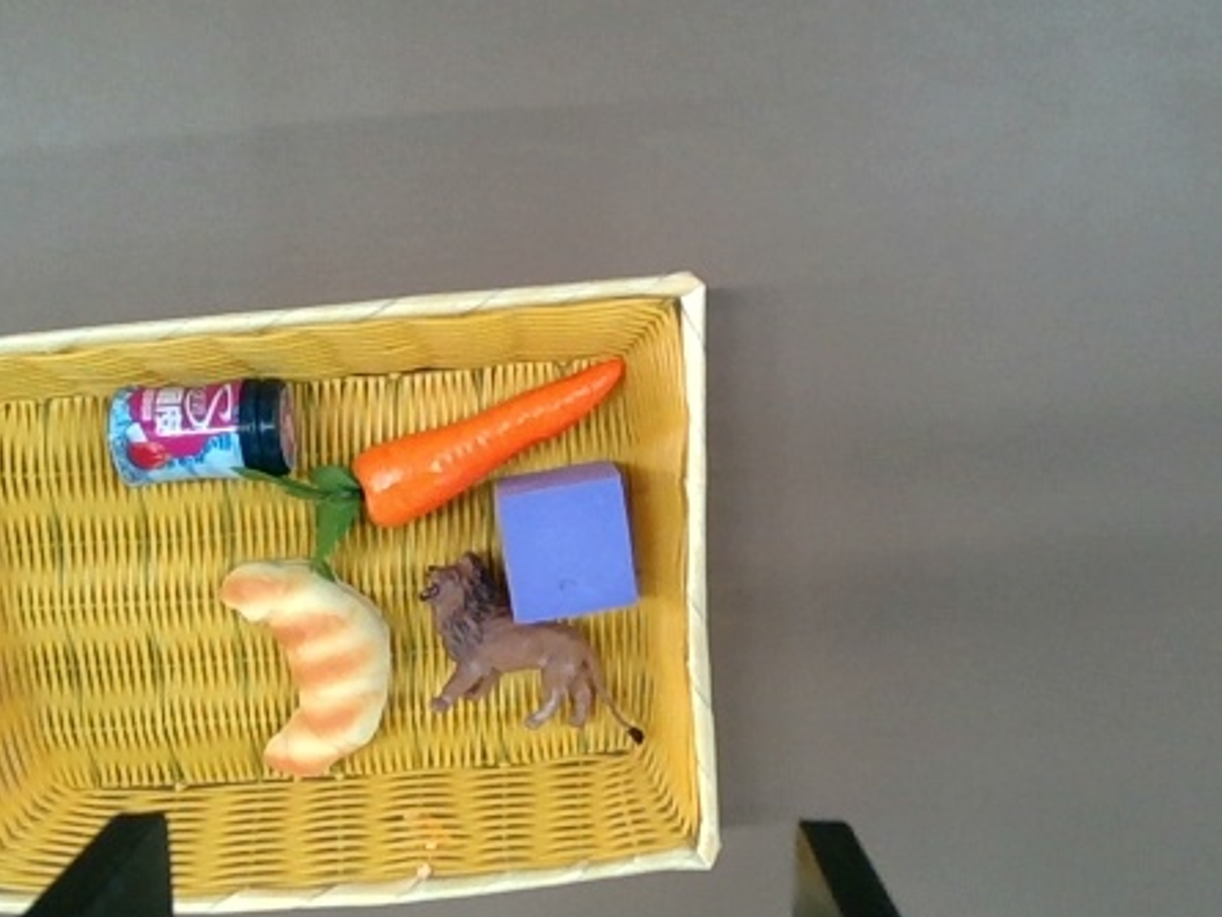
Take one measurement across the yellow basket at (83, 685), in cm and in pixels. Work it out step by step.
Physical span ≈ 28.8 cm
Opposite edges: (265, 315), (321, 905)
Span in pixels = √((321 - 265)² + (905 - 315)²) = 593 px
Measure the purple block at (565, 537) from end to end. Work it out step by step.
Physical span ≈ 6.8 cm
Opposite edges: (555, 471), (578, 615)
Span in pixels = √((578 - 555)² + (615 - 471)²) = 146 px
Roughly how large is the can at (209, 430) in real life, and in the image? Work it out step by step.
Physical span ≈ 8.3 cm
Opposite edges: (111, 438), (292, 424)
Span in pixels = √((292 - 111)² + (438 - 424)²) = 182 px
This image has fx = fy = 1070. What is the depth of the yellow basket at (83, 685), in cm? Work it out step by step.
Depth = focal length × physical span / span in pixels = 1070 × 28.8 / 593 = 52.0 cm
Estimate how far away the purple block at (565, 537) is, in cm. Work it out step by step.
Depth = focal length × physical span / span in pixels = 1070 × 6.8 / 146 = 49.8 cm
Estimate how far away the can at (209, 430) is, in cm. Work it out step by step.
Depth = focal length × physical span / span in pixels = 1070 × 8.3 / 182 = 48.8 cm
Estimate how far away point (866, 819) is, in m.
0.593
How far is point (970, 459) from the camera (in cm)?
55.6
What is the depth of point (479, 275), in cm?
53.2
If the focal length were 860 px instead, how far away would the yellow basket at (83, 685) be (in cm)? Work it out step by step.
Depth = focal length × physical span / span in pixels = 860 × 28.8 / 593 = 41.8 cm
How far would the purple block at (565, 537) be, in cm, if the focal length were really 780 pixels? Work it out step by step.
Depth = focal length × physical span / span in pixels = 780 × 6.8 / 146 = 36.3 cm
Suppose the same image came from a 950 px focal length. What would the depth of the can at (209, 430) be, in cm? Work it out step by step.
Depth = focal length × physical span / span in pixels = 950 × 8.3 / 182 = 43.3 cm
